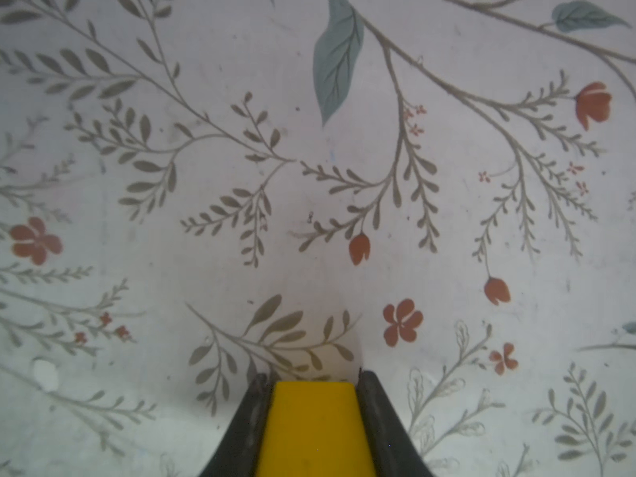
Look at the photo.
- Give the depth of pixel column 60, row 160 relative to the camera. (Unit: cm)
- 8.5 centimetres.
- what's the real distance the yellow block at pixel column 314, row 429 to pixel column 554, row 206
(Unit: cm)
- 11.4 centimetres.
- Report the depth value at pixel column 554, row 206. (Unit: cm)
- 10.4 centimetres.
- Say the depth of the yellow block at pixel column 314, row 429. (Unit: cm)
- 7.4 centimetres.
